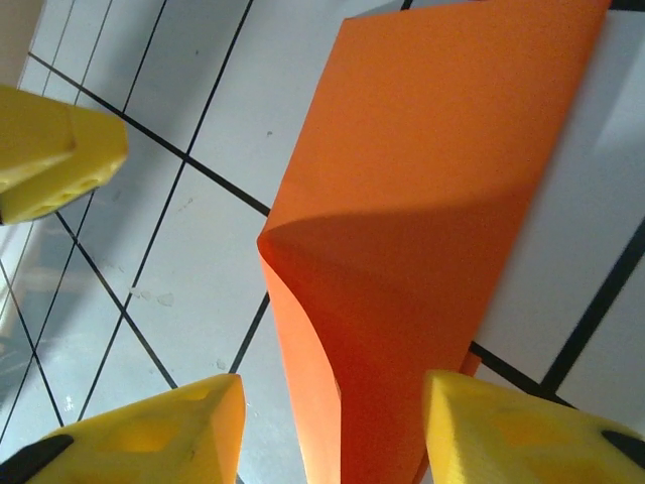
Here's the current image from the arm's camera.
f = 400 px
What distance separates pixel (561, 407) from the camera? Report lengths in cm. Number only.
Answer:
7.0
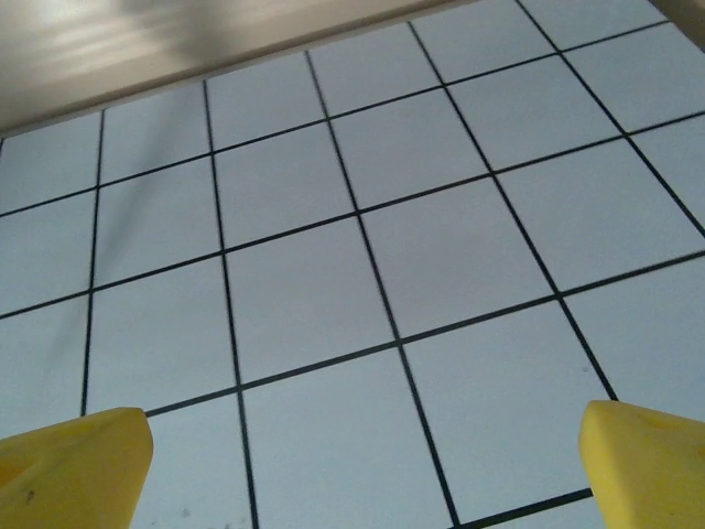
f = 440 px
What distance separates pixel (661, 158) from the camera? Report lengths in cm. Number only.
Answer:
29.8
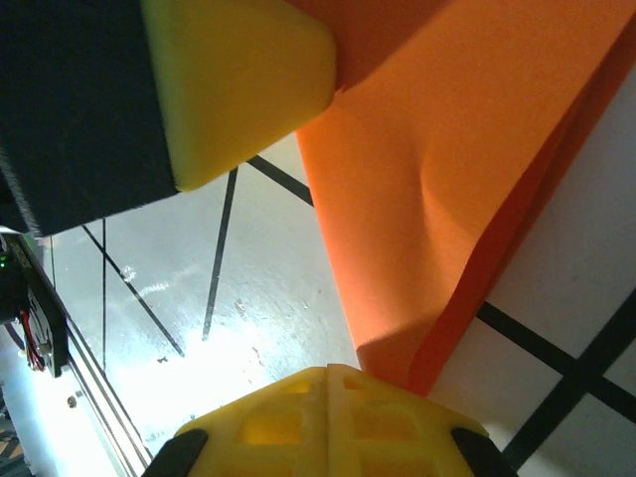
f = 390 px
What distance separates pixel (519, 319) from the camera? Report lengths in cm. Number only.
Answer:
7.1
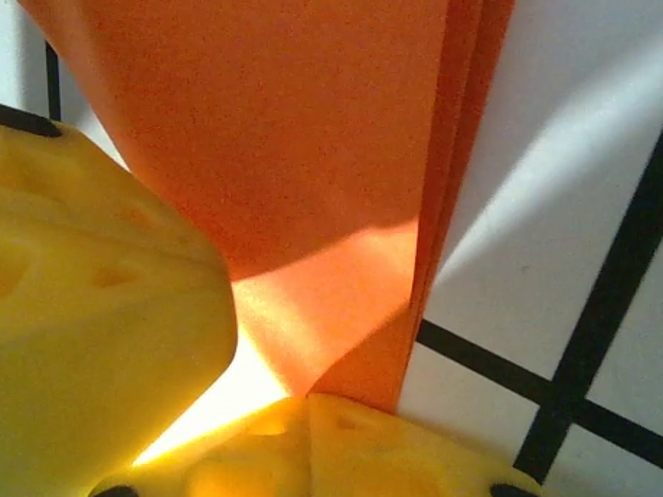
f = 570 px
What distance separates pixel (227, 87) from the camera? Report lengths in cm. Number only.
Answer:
7.3
